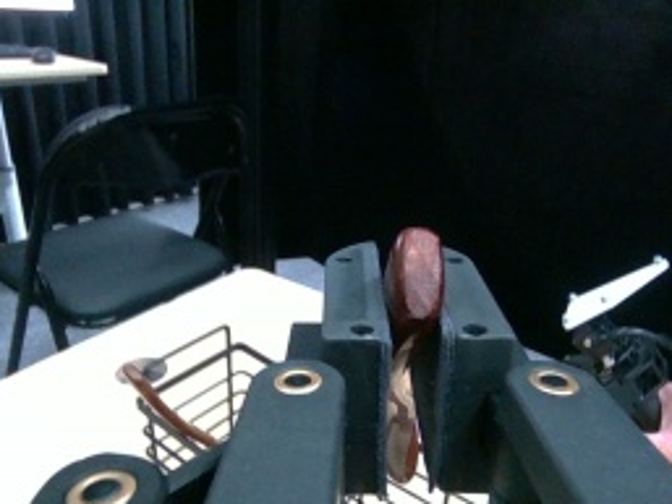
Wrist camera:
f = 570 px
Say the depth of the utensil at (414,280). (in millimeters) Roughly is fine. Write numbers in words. eighty-seven millimetres
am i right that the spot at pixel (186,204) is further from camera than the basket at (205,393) yep
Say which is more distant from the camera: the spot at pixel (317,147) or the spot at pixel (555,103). the spot at pixel (317,147)
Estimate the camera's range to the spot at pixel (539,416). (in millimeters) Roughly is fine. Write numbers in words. sixty-five millimetres
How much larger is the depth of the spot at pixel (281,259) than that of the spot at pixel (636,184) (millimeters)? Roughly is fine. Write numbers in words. six hundred eighty-nine millimetres
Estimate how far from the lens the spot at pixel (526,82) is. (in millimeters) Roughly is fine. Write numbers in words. one thousand one hundred forty-five millimetres
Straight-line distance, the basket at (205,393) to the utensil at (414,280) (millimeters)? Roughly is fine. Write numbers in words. four hundred seventy-one millimetres
